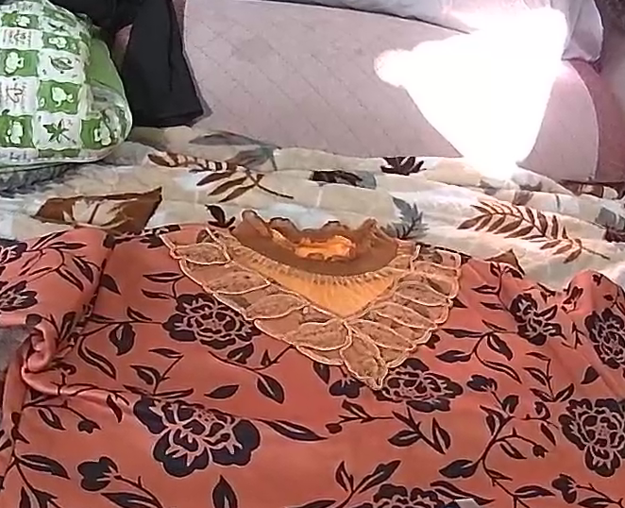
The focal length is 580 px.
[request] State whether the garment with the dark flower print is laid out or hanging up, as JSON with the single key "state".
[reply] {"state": "laid out"}
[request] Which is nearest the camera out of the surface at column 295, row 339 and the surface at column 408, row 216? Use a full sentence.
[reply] Looking at the surface at column 295, row 339 and the surface at column 408, row 216, the camera sits closer to the surface at column 295, row 339.
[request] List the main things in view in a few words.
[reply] floral garment, leaf-patterned blanket, green-and-white patterned fabric item, black cloth, pale quilted surface
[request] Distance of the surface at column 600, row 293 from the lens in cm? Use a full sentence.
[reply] The distance between the camera and the surface at column 600, row 293 comes out to 56.4 cm.
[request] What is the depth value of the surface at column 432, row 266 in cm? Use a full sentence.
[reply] The distance between the lens and the surface at column 432, row 266 is 58.9 cm.
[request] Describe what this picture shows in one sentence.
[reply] An orange-red garment with dark flowers and a lacy tan yoke lies on a cream blanket with a leaf pattern, with a green-and-white patterned item and a black cloth behind it.
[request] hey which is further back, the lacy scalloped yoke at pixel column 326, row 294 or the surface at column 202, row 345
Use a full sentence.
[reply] Between the lacy scalloped yoke at pixel column 326, row 294 and the surface at column 202, row 345, the one lying at greater depth is the lacy scalloped yoke at pixel column 326, row 294.
